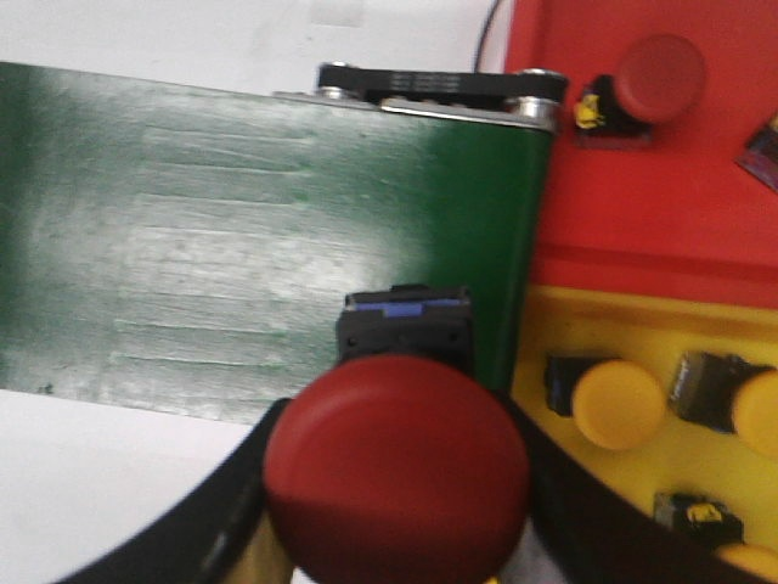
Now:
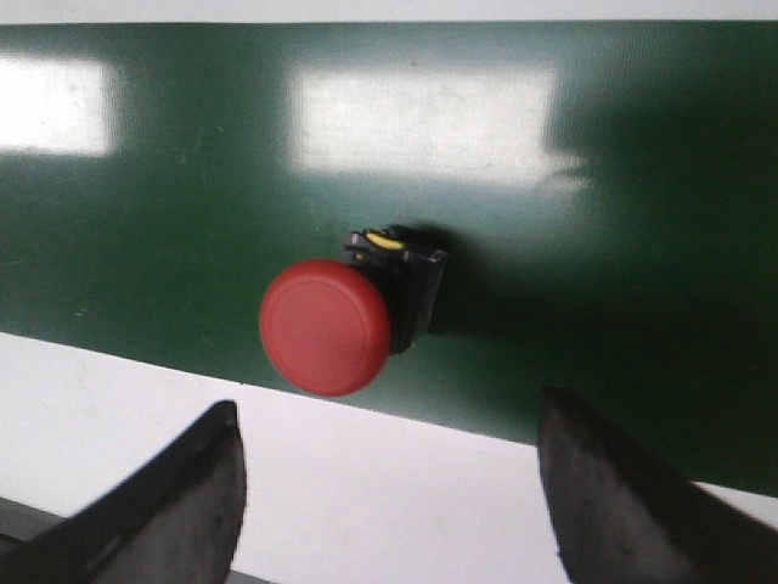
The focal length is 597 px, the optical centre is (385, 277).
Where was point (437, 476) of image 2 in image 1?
[18, 472]
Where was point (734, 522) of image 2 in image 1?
on the gripper
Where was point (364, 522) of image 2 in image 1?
out of view
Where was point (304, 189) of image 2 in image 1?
out of view
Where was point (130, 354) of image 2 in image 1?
out of view
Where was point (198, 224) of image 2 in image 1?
out of view
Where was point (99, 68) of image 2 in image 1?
out of view
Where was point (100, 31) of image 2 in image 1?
out of view
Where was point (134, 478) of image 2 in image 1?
on the gripper
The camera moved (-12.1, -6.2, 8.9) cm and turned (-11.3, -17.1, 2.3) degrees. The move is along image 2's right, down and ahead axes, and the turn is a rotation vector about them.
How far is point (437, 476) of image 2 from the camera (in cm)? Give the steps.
Match in image 1: (18, 472)
Lens distortion: small
With the camera's turn undone = (18, 472) rotated by (11.3, 17.1, -2.3) degrees = (245, 341)
Parallax in x = 245 - 437 = -192 px
Pixels from centre = 245 - 385 = -140 px
Depth = (focal length * move right - pixels from centre * move ahead) / parallax = (597 * (-12.1) - (-140) * 8.9) / (-192) = (-7223.7 - (-1246)) / (-192) = -5977.7 / (-192) = 31.1 cm
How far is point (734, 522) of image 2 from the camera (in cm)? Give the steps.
Match in image 1: it moves with the camera, so can't triangulate
Estimated depth ≈ 7.1 cm
